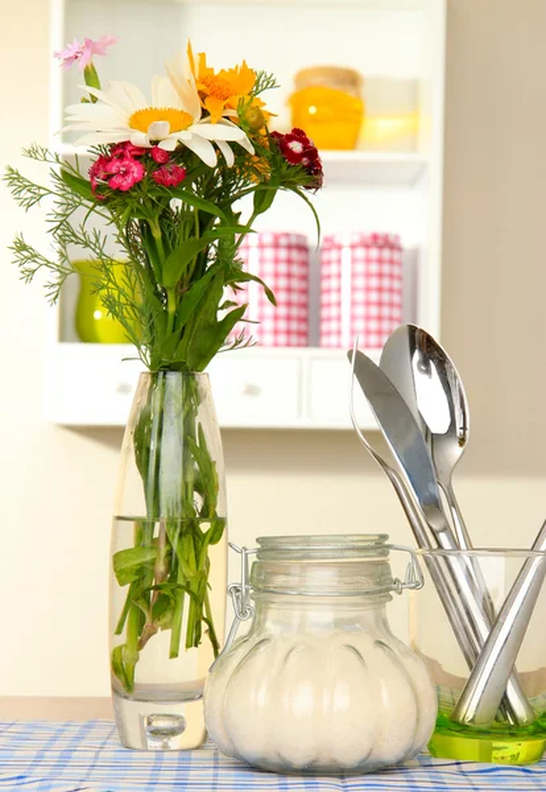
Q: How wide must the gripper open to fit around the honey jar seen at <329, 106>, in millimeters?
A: 93mm
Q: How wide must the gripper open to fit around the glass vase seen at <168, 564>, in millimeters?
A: 70mm
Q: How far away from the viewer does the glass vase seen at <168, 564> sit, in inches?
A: 39.3in
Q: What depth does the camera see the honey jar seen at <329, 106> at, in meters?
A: 1.756m
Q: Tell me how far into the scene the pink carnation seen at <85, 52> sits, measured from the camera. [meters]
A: 1.042m
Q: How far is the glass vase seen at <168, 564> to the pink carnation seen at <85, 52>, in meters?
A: 0.331m
